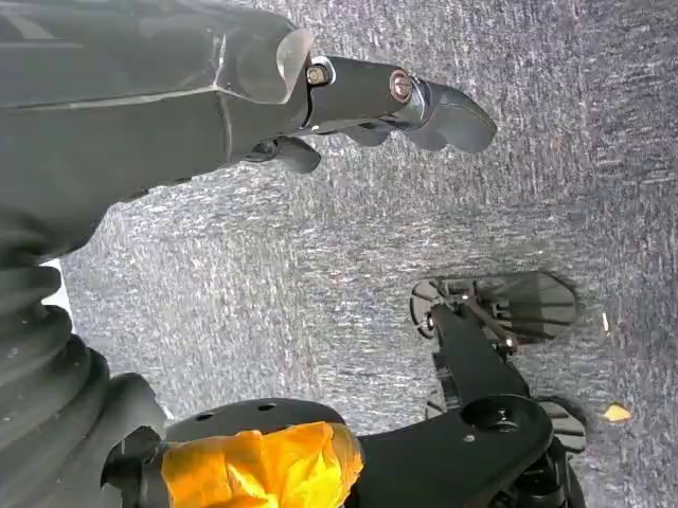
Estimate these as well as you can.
Question: Tell me the distance from the viewpoint to the point at [262, 194]. Answer in cm. Number only.
Answer: 70.6

Question: Okay, the point at [300, 267] versus the point at [634, 21]: which one's closer to the camera?
Answer: point at [634, 21]

Question: The point at [178, 200]: more than 200 cm from the lens or not?
Answer: no

Question: between the point at [185, 376] and the point at [548, 100] which is further from camera
Answer: point at [185, 376]

Question: Depth estimate for the point at [519, 110], please. Answer in cm. Number only.
Answer: 49.1

Question: What's the 3D distance the point at [300, 267] to the point at [634, 21]? Answer in cm. Number only.
Answer: 50.5

